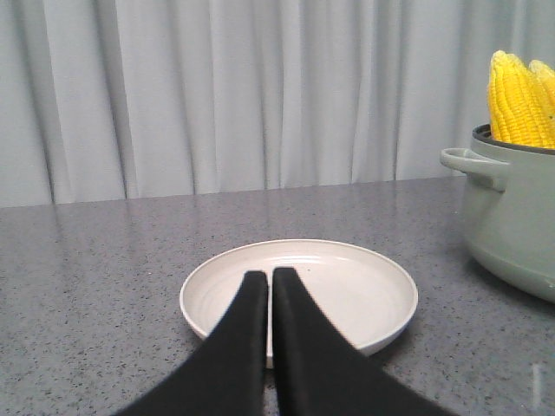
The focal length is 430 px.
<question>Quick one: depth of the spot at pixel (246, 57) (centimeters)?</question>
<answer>72.4 centimeters.</answer>
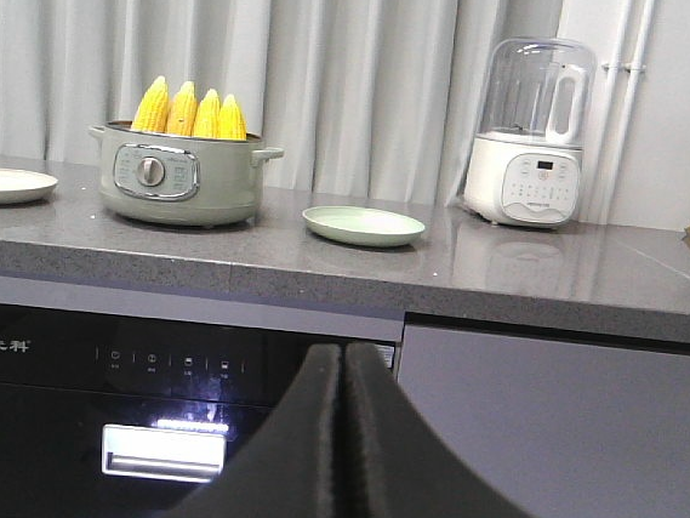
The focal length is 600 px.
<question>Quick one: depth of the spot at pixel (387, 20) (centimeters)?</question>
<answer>127.2 centimeters.</answer>
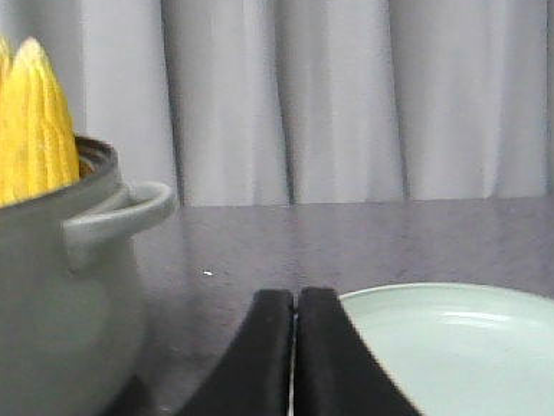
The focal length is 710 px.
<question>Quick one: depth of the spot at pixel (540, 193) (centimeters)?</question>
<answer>78.1 centimeters.</answer>
